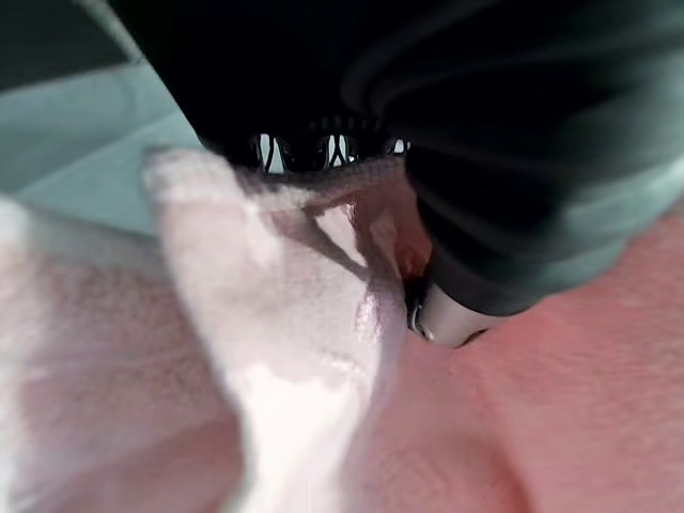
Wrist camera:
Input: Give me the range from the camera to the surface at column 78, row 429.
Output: Close to 106 mm.
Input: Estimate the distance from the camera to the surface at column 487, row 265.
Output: It's 67 mm away.
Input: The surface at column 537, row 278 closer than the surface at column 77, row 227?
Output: Yep.
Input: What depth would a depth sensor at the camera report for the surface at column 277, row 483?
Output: Approximately 98 mm.
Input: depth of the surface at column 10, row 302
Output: Its depth is about 103 mm.
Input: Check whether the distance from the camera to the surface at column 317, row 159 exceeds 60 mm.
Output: Yep.
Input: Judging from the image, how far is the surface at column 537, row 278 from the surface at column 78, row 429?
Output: Around 137 mm.
